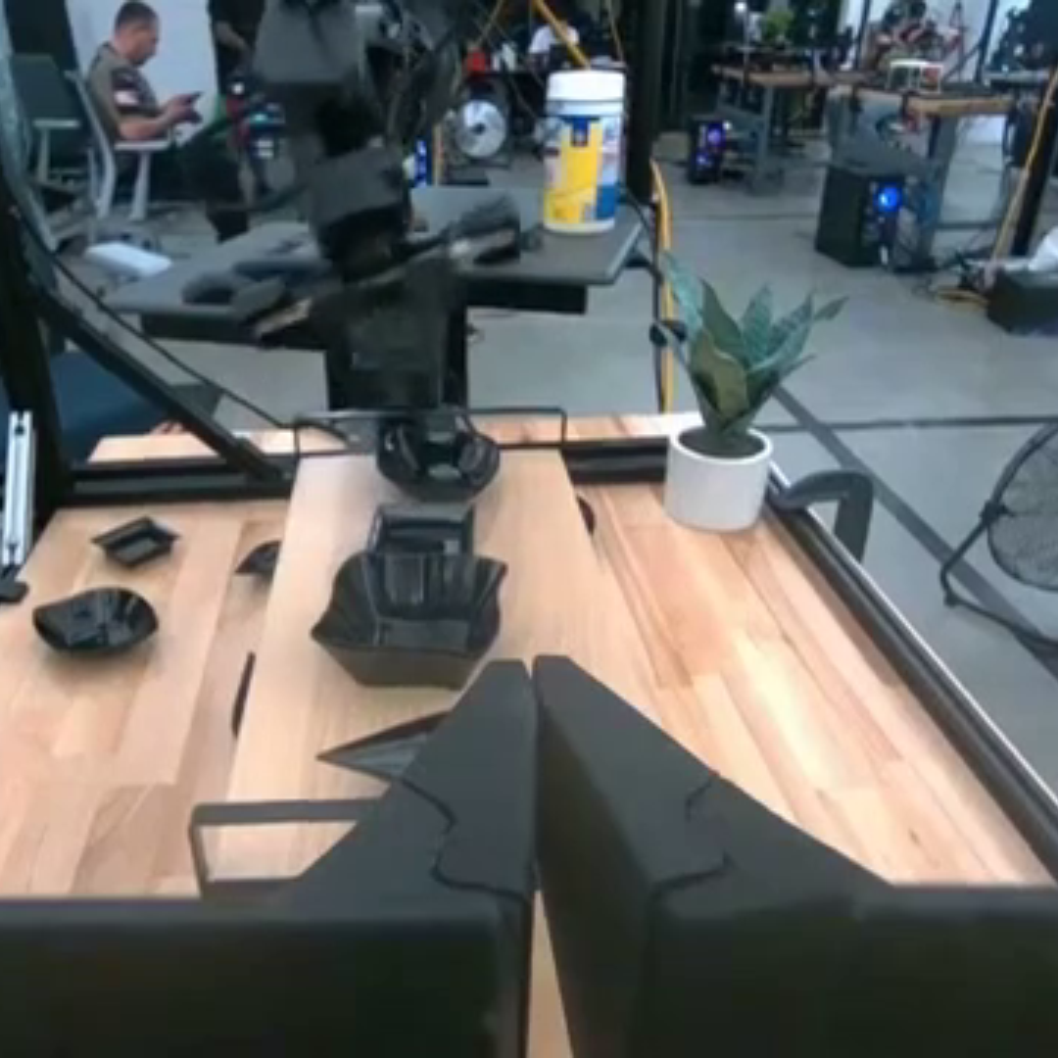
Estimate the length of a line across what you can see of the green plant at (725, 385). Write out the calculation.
Real size ≈ 14.5 cm
Endpoints: (707, 454), (747, 303)
Size in pixels = sqrt((747 - 707)^2 + (454 - 303)^2) = 156 px
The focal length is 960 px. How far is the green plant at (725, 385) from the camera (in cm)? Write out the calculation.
Distance = focal length * real size / size in pixels = 960 * 14.5 / 156 = 89.2 cm
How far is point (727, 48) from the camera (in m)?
5.699
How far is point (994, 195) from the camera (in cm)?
502.2
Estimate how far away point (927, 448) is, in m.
3.054
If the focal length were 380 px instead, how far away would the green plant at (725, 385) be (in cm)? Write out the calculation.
Distance = focal length * real size / size in pixels = 380 * 14.5 / 156 = 35.3 cm
